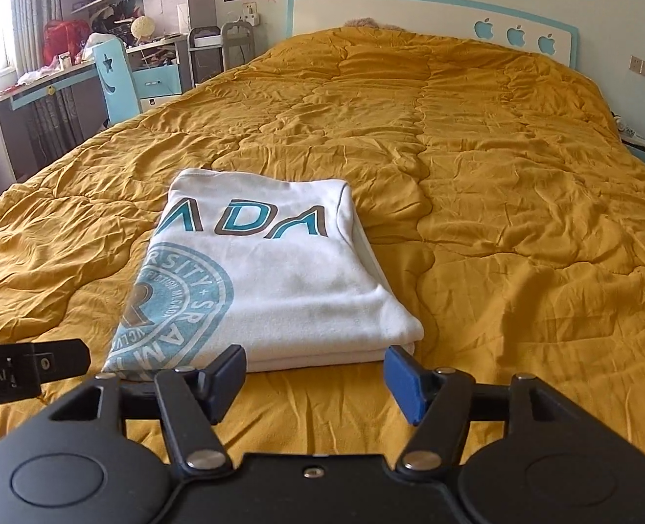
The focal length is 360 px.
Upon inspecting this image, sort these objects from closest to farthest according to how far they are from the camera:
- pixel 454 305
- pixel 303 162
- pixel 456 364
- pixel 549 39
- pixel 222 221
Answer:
pixel 456 364, pixel 454 305, pixel 222 221, pixel 303 162, pixel 549 39

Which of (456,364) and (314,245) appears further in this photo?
(314,245)

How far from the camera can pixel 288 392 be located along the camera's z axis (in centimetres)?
23.8

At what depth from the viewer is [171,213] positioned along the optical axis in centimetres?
41.1

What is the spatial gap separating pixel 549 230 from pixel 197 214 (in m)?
0.46

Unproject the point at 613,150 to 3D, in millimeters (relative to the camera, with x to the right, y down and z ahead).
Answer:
(860, -333, 793)

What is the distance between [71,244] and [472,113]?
42.38 inches

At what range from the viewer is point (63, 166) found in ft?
1.96

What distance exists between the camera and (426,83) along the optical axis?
4.207 ft

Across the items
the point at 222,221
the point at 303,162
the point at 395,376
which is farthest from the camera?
the point at 303,162

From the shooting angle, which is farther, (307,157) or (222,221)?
(307,157)

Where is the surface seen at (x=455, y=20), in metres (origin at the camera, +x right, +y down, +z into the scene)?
(0.668, -1.210, 1.458)

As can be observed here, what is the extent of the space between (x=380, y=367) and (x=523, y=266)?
222 millimetres

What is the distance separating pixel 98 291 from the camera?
332mm

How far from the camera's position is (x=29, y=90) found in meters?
1.36

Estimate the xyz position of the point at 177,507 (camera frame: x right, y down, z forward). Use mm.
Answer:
(-23, 39, 46)

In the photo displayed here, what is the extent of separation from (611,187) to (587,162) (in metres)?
0.15

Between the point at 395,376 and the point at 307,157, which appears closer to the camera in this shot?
the point at 395,376

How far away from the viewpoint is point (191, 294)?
0.30 m

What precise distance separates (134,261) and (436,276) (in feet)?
1.10

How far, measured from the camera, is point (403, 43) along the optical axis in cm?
134.4

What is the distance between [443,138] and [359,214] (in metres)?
0.36

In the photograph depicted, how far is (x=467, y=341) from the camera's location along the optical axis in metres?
0.28
